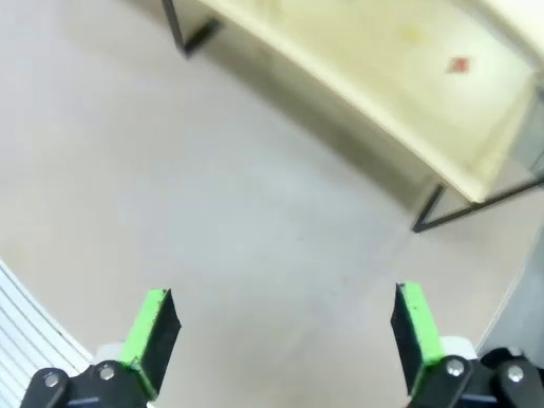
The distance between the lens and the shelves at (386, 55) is 13.6 in.
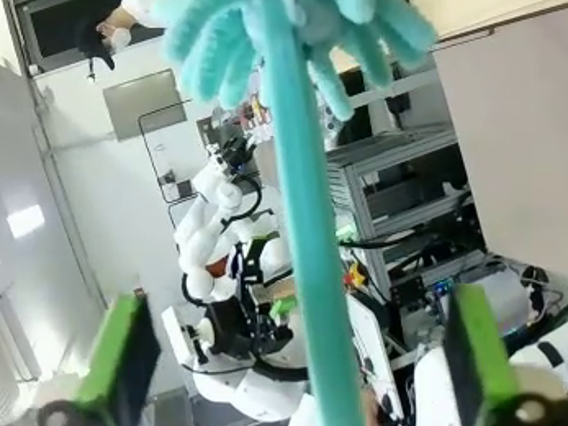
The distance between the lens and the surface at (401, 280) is 97.1 in.
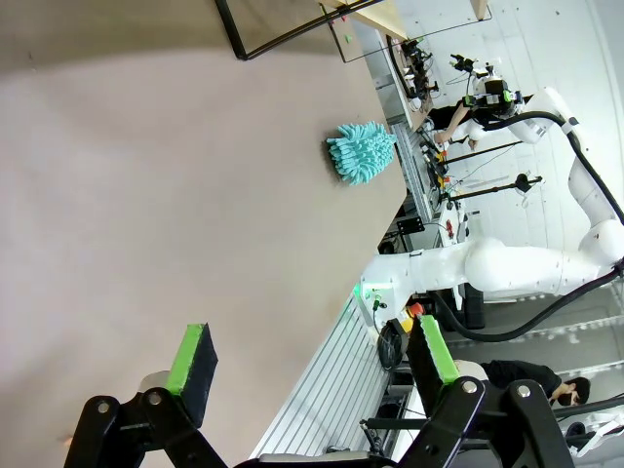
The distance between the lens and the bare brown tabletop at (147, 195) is 11.2 in.
